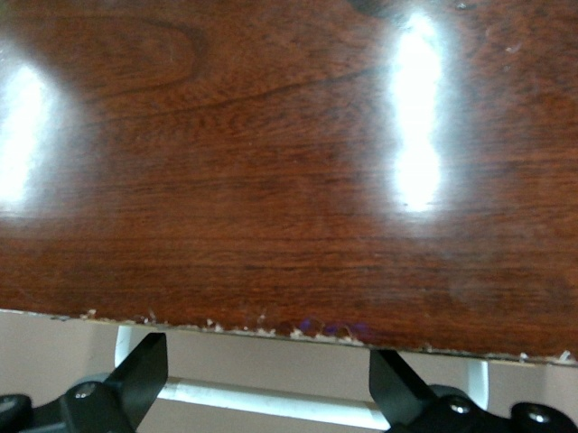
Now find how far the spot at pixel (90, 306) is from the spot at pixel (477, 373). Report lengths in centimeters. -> 15.1 centimeters
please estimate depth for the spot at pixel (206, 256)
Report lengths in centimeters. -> 11.5 centimeters
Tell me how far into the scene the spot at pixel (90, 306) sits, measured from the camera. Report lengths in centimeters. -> 11.8 centimeters
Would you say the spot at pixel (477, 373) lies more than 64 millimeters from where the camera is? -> yes
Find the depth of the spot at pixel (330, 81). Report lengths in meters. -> 0.123 meters
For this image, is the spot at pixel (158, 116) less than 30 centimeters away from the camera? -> yes
